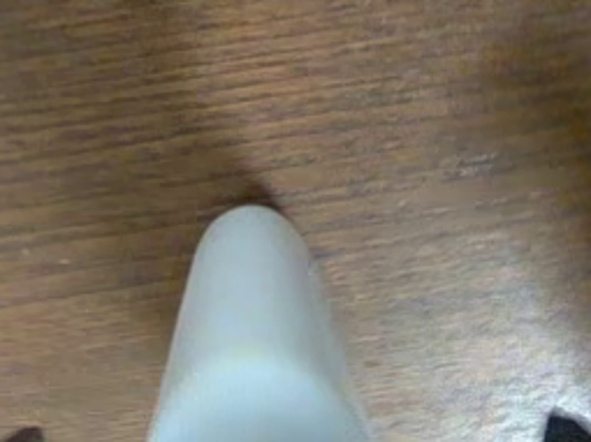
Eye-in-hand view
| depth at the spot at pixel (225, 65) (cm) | 16 |
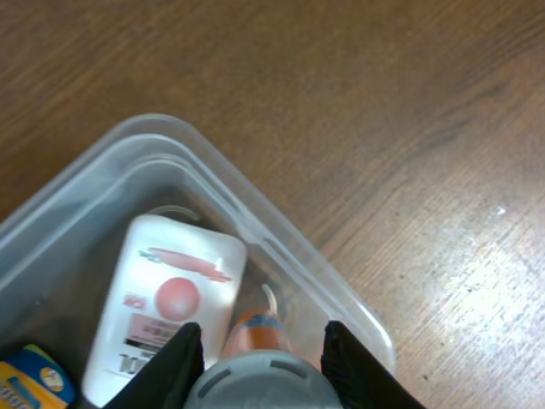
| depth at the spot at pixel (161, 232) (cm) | 19 |
